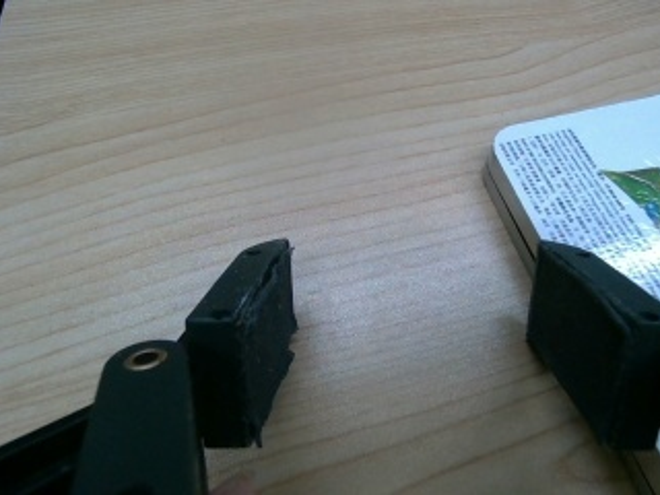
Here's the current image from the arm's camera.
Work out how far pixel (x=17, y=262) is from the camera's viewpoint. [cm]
About 12.6 cm.
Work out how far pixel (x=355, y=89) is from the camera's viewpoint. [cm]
About 15.1 cm.
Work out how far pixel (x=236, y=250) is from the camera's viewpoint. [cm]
About 12.2 cm.
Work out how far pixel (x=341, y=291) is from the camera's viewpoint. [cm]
About 11.4 cm.
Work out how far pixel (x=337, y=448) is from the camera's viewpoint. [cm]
About 9.5 cm.
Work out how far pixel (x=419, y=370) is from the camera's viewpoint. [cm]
About 10.2 cm.
